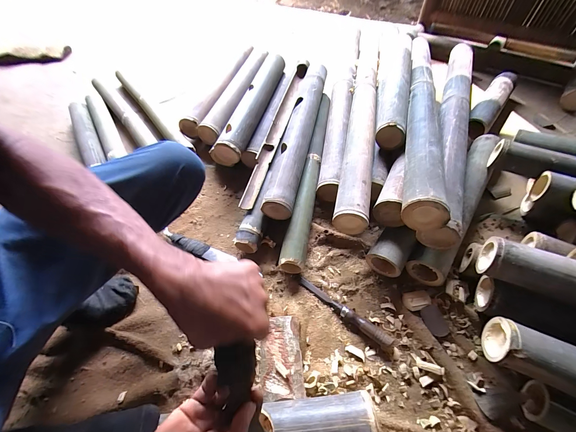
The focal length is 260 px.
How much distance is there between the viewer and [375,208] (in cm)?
56.8

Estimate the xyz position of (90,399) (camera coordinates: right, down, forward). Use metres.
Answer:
(-0.368, 0.343, 0.486)

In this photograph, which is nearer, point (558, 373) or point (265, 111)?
point (558, 373)

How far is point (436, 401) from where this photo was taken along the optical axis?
0.460m

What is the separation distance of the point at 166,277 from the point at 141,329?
0.402 meters

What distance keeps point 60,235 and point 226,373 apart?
0.765 ft

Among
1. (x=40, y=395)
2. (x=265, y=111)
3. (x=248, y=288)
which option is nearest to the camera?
(x=248, y=288)

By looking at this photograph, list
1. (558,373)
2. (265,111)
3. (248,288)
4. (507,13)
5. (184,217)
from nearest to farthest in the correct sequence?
(248,288), (558,373), (184,217), (265,111), (507,13)

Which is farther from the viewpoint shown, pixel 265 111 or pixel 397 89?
pixel 265 111

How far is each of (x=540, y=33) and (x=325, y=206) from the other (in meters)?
1.116

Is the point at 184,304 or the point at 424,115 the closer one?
the point at 184,304

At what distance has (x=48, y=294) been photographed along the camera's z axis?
350mm

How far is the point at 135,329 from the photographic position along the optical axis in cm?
54.7

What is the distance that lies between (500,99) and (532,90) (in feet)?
0.948

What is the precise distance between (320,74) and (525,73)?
837 millimetres

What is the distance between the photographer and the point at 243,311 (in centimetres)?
26.5

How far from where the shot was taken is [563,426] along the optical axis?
399mm

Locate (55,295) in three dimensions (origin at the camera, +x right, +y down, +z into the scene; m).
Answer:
(-0.315, 0.108, 0.353)

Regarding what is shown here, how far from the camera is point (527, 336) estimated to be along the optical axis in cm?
39.7

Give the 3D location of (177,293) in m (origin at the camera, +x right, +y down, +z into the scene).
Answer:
(-0.105, 0.074, 0.247)

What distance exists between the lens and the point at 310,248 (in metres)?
0.637

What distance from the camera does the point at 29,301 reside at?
33.8 cm

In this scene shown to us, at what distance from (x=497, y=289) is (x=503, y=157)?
1.087 ft
